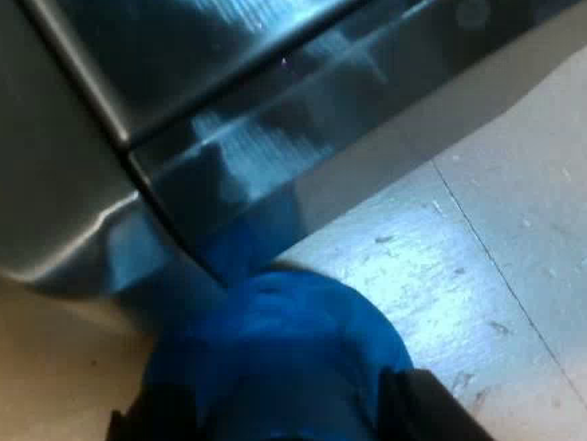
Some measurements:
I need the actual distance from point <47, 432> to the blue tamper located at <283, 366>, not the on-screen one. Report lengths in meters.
0.059
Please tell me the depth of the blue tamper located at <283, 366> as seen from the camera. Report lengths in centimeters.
11.4
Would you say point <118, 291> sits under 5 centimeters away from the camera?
no
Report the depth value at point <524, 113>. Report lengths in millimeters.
157
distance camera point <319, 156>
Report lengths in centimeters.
10.0
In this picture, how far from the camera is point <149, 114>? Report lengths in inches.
3.7
